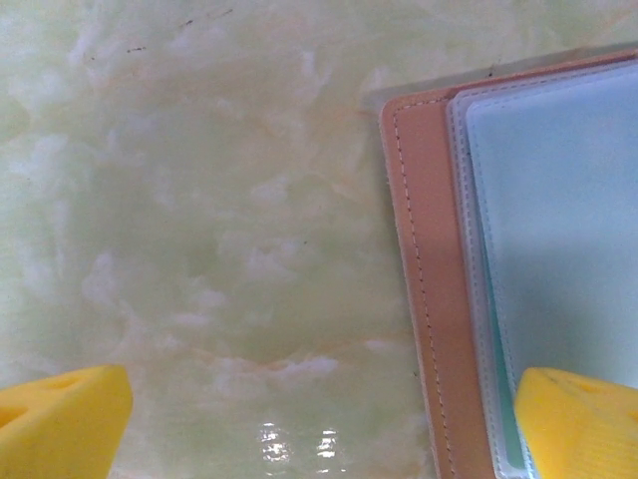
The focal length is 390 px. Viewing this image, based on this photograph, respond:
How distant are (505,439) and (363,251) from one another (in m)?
0.060

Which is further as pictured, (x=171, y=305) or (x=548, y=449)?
(x=171, y=305)

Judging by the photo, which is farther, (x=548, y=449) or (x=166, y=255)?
(x=166, y=255)

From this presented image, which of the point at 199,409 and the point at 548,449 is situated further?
the point at 199,409

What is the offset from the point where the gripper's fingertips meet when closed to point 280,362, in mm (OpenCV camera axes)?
(-12, 4, 11)

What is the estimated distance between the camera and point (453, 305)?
101mm

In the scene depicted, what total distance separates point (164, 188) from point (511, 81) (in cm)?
9.6

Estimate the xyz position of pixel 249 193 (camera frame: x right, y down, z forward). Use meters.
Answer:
(-0.019, -0.013, 0.107)

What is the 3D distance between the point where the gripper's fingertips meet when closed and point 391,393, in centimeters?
2.3

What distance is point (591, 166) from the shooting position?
94 mm

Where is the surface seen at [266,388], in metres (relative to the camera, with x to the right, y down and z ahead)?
(-0.014, 0.041, 0.107)

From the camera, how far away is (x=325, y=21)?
105 mm

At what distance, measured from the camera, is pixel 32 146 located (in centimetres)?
11.4

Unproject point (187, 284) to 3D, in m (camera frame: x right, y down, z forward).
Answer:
(-0.037, 0.013, 0.109)

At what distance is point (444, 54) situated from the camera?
102mm

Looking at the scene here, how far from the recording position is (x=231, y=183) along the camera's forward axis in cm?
10.8

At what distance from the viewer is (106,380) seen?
84 mm

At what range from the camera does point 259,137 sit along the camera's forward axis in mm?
107

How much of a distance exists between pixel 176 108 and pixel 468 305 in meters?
0.095

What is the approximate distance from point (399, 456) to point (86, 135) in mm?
125

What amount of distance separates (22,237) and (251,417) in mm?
85

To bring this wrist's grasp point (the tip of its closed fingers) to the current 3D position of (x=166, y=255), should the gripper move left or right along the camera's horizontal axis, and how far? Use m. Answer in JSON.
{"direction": "left", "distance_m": 0.044}

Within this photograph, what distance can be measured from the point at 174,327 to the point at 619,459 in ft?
0.333

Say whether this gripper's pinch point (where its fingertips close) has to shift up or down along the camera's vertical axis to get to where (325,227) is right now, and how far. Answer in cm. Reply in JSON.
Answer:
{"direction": "up", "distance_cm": 3.3}

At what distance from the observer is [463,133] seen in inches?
3.89
